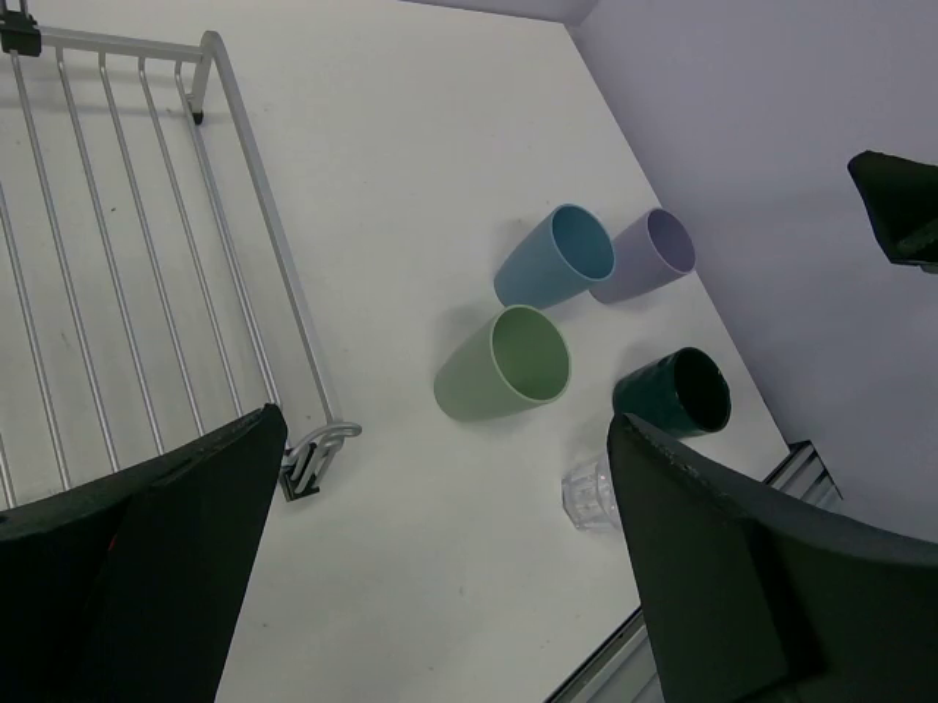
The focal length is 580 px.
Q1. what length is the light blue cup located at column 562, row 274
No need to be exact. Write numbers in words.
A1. twelve centimetres

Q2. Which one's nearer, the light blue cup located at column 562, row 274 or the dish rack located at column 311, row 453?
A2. the dish rack

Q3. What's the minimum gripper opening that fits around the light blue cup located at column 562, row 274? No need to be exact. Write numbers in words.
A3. seven centimetres

